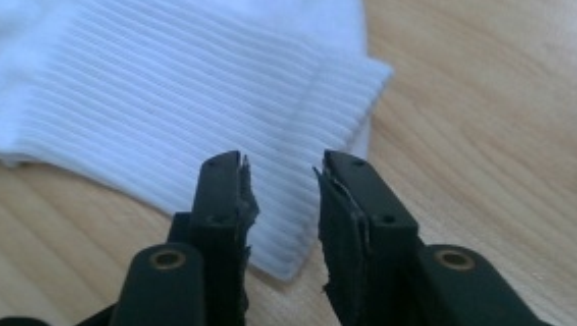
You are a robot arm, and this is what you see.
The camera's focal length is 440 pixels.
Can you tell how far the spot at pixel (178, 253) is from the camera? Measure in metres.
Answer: Close to 0.070 metres.
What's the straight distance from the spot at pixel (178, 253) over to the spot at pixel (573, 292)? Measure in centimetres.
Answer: My estimate is 11.7 centimetres.
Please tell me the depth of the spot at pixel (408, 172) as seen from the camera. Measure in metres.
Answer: About 0.147 metres from the camera.
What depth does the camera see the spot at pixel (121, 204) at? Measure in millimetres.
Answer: About 141 millimetres.
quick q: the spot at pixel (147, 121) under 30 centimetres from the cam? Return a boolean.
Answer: True
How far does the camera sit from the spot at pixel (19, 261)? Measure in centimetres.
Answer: Somewhere near 13.4 centimetres.
